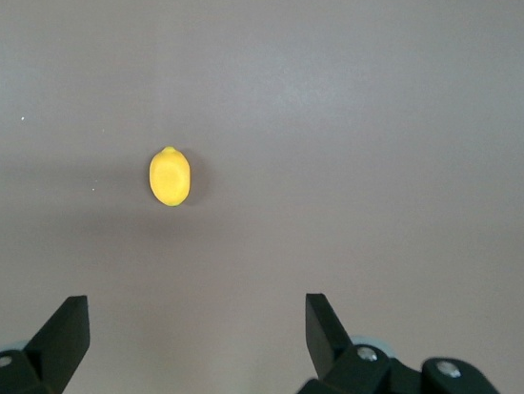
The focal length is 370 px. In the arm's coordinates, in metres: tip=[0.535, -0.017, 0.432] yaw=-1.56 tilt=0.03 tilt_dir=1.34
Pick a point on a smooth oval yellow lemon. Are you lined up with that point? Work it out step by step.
Smooth oval yellow lemon: at (169, 169)
Spot straight below the gripper: (220, 174)
Offset right in the picture ≈ -0.074 m
Offset up in the picture ≈ 0.015 m
Picture right, in the arm's axes = (cos(yaw), sin(yaw)) = (cos(-1.56), sin(-1.56)) = (0.011, -1.000)
Picture up, in the arm's axes = (-sin(yaw), cos(yaw)) = (1.000, 0.011)
Move = offset right × picture right + offset up × picture up = -0.074 × (0.011, -1.000) + 0.015 × (1.000, 0.011) = (0.014, 0.074) m
Goal = tip + move = (0.535, -0.017) + (0.014, 0.074) = (0.549, 0.057) m
Length of the move = √(0.014² + 0.074²) = 0.075 m
Lined up (within 0.02 m)? 0.075 ≥ 0.02, so no
